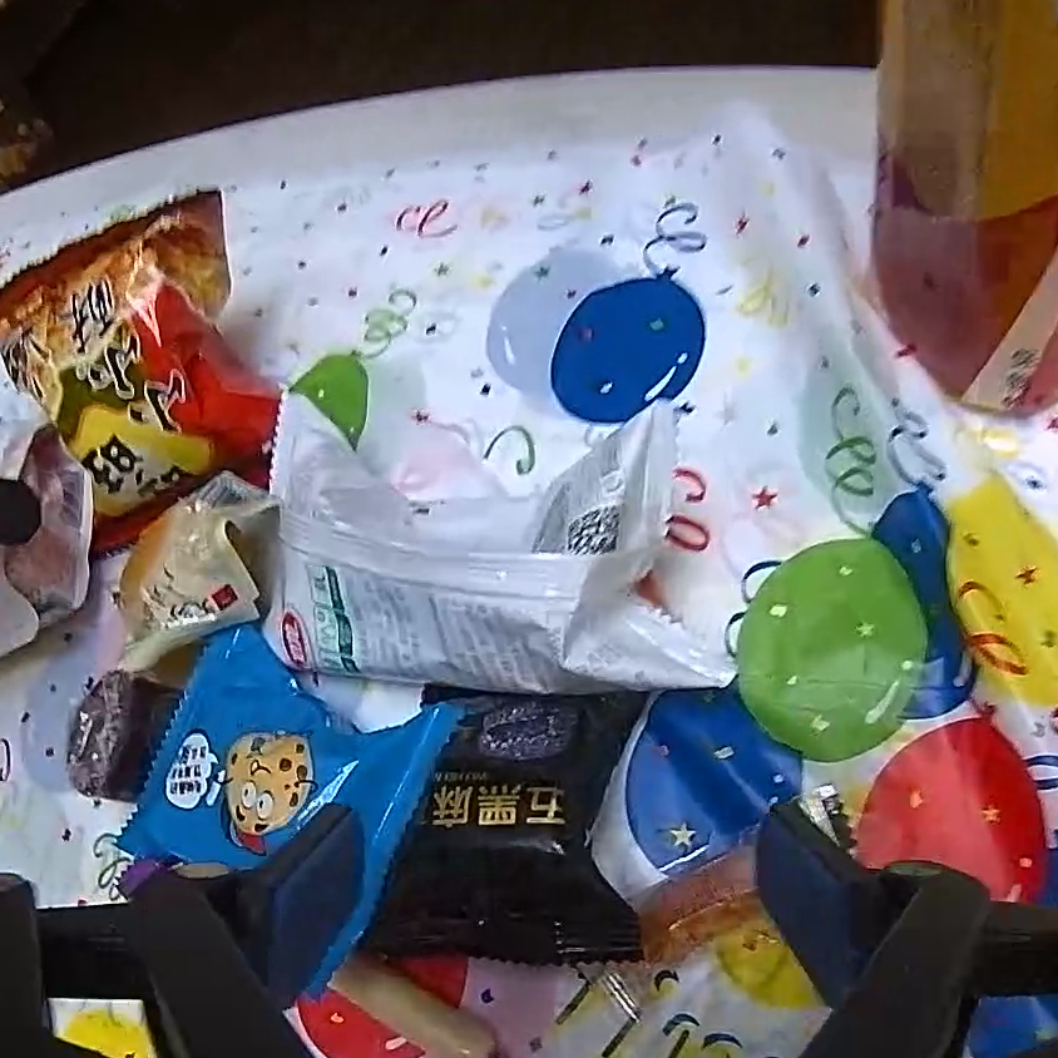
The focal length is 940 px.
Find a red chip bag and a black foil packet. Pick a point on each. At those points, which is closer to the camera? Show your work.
Red chip bag: pixel (105, 331), depth: about 23.7 cm
Black foil packet: pixel (495, 874), depth: about 17.7 cm
Comparison: 17.7 < 23.7
Closer: black foil packet
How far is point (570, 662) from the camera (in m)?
0.188
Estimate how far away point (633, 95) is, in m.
0.300
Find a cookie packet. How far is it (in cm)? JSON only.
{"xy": [258, 779], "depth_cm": 19.5}
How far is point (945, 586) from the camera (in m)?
0.196
